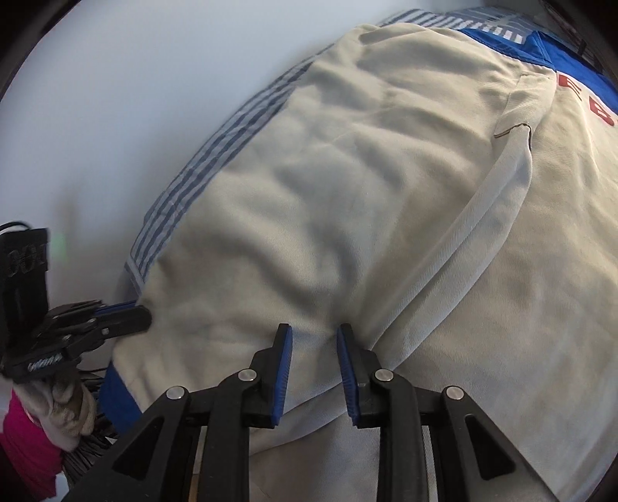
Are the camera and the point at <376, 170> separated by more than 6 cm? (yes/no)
yes
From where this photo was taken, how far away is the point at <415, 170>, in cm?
It's 12.6 cm away.
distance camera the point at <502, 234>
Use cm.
The point at <502, 234> sits about 9.5 cm away.
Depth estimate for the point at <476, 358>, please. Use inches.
Close to 3.6 in.
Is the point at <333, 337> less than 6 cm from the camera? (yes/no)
no
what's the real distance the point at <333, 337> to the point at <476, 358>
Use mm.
About 78 mm, straight-line.
